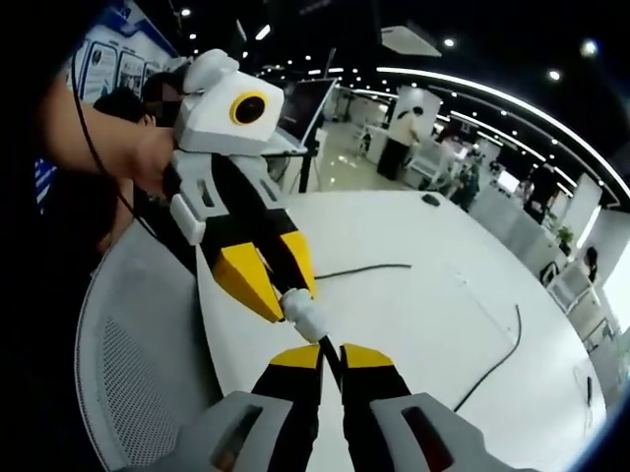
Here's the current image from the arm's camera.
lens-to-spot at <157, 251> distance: 9.9 inches
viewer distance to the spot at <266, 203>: 5.7 inches
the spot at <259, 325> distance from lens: 11.7 inches
